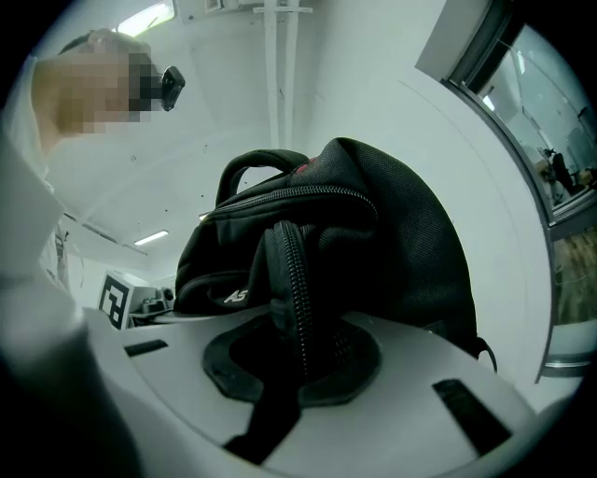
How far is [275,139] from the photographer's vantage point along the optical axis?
157.7 cm

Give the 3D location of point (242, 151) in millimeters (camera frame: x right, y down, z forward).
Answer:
(-973, -1475, 2130)

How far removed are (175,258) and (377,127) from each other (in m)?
5.146

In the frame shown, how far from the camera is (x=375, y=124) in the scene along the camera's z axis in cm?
68.2

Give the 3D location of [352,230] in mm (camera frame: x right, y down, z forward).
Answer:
(38, -5, 97)

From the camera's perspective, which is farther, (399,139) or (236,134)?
(236,134)

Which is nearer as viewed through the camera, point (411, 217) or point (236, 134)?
point (411, 217)

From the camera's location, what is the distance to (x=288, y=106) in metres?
1.192

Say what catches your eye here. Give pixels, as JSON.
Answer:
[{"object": "backpack", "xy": [317, 272]}]

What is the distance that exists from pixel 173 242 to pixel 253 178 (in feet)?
9.788

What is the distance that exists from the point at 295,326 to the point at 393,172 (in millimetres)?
132

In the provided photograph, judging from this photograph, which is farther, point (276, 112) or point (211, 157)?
point (211, 157)

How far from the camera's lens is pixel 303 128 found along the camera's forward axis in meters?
1.728

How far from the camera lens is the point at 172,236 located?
122.26 inches

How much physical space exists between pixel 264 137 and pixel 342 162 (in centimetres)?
255.0

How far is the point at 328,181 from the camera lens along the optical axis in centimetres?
9.9

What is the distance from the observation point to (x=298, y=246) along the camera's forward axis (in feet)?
0.286

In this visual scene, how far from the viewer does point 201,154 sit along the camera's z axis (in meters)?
1.855
